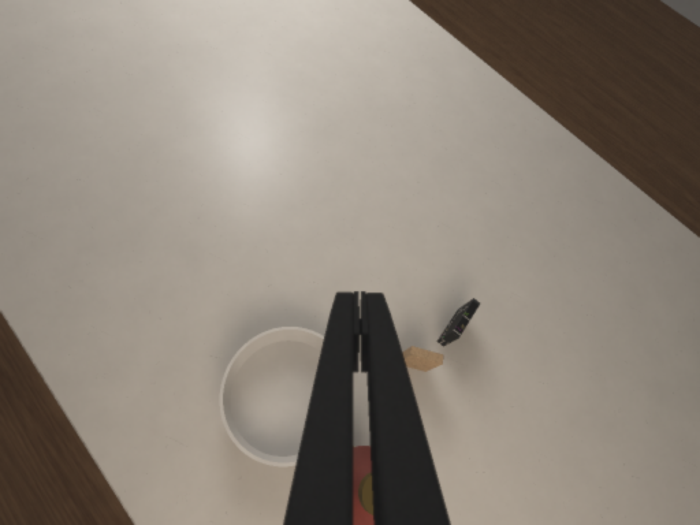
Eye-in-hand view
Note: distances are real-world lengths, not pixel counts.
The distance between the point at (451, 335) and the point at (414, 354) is 6.8 centimeters.
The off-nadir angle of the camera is 29 deg.
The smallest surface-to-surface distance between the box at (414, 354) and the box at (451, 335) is 3.5 centimeters.
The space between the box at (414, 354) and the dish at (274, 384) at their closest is 7.3 centimeters.
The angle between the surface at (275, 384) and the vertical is 90 deg.
